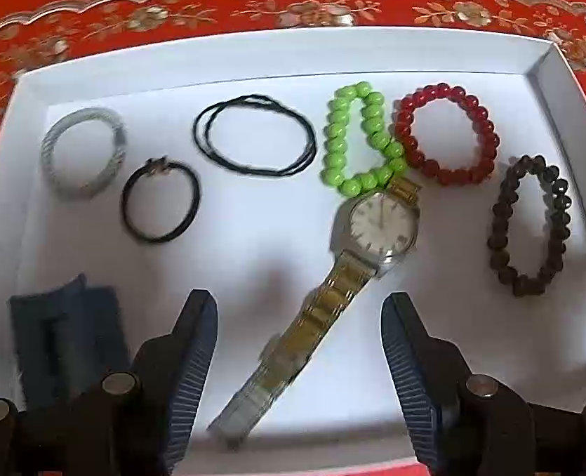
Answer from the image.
Query: So is the blue clip at pixel 64,343 further from the camera than 0.3 m, would you say?
Result: no
Query: So is the white tray at pixel 568,93 further from the camera than 0.09 m, would you say?
Result: yes
Query: So is pixel 477,107 further from the camera than 0.18 m, would you say?
Result: yes
Query: So is pixel 338,260 further from the camera than 0.096 m, would you say?
Result: yes
Query: So is pixel 413,78 further from the camera than 0.52 m, would you say?
Result: no
Query: So is pixel 104,112 further from the camera than 0.1 m, would you say?
Result: yes
Query: If I'm looking through this camera, how far away is pixel 455,109?
Result: Depth: 0.236 m.
